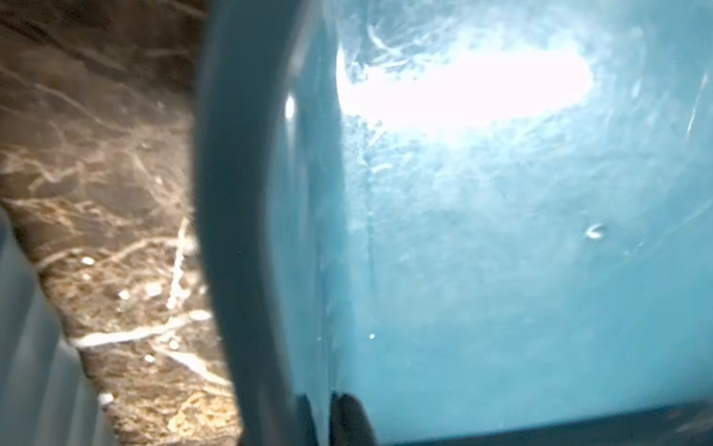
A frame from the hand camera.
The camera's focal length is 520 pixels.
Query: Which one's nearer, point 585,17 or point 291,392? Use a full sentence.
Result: In the comparison between point 585,17 and point 291,392, the closer to the camera is point 291,392.
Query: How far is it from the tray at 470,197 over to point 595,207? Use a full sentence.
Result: The direct distance between the tray at 470,197 and point 595,207 works out to 33 millimetres.
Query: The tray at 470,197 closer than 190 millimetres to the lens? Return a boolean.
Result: true
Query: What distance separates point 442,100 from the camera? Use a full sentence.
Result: By my estimate, point 442,100 is 108 millimetres from the camera.
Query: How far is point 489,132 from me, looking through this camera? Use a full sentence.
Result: Point 489,132 lies at roughly 115 millimetres from the camera.
